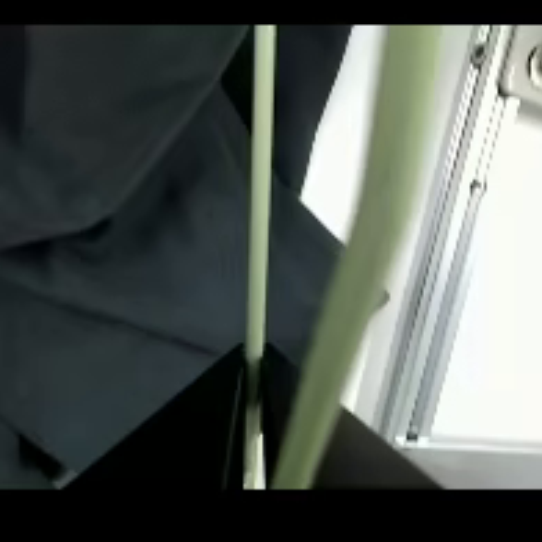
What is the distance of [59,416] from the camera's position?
24.5 centimetres

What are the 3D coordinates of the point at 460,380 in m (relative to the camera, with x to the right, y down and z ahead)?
(0.091, 0.053, 0.325)

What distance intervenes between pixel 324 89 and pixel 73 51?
0.094m

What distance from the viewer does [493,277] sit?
319 millimetres

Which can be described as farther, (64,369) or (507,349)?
(507,349)

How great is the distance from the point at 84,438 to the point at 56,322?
1.84 inches

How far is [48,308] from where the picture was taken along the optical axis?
238mm

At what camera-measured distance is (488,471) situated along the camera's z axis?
1.112ft

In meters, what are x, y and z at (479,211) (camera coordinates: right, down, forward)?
(0.093, -0.027, 0.303)

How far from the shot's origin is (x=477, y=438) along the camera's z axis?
0.337 metres

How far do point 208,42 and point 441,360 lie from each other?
186 mm

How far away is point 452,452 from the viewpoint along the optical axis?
32.9cm

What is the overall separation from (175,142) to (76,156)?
0.036 m

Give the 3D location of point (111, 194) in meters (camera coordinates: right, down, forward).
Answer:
(-0.053, -0.025, 0.218)

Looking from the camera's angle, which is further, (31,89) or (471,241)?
(471,241)

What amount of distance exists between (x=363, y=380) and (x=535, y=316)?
9.6 centimetres

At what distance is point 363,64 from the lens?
274 millimetres

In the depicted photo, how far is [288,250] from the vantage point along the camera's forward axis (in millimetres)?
258

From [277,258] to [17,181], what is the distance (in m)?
0.100

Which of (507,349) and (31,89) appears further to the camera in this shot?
(507,349)

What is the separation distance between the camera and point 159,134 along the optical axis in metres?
0.221
